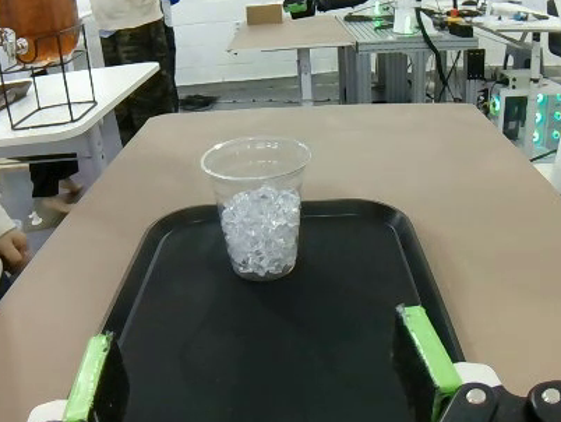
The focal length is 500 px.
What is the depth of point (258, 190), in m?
0.40
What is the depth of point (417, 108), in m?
0.84
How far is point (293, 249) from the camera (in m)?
0.44
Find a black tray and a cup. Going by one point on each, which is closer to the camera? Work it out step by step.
Black tray: pixel (267, 391), depth: about 32.4 cm
Cup: pixel (254, 238), depth: about 41.6 cm
Comparison: 32.4 < 41.6
Answer: black tray
